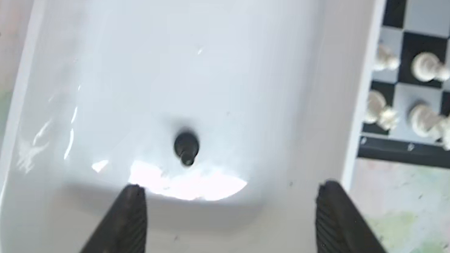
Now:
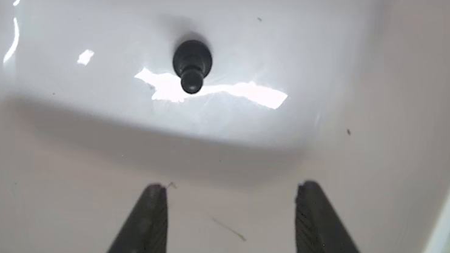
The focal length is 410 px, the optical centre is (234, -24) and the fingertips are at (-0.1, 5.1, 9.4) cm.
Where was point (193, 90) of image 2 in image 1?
[188, 165]
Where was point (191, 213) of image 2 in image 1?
out of view
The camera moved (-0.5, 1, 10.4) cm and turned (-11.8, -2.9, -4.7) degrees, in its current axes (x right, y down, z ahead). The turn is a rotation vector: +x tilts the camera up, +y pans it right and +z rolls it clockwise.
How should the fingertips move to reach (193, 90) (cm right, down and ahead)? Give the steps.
In image 1: (188, 165)
Lens distortion: small, but non-square pixels can throw off triangulation
Estimated depth ~ 14.5 cm
Right of the camera ~ -1.4 cm
Down from the camera ~ 3.7 cm
Offset = (right, down, depth) - fingertips = (-1.4, 3.7, 14.5) - (-0.1, 5.1, 9.4) = (-1.3, -1.4, 5.1) cm
If I closed now, would that point be between the fingertips? no
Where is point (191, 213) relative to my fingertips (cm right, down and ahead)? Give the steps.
In image 1: out of view, so can't triangulate
Estimated depth ~ 16.4 cm
Right of the camera ~ -1.7 cm
Down from the camera ~ 8.9 cm
Offset = (right, down, depth) - fingertips = (-1.7, 8.9, 16.4) - (-0.1, 5.1, 9.4) = (-1.6, 3.8, 7.0) cm
If I closed now, would that point be between the fingertips? no
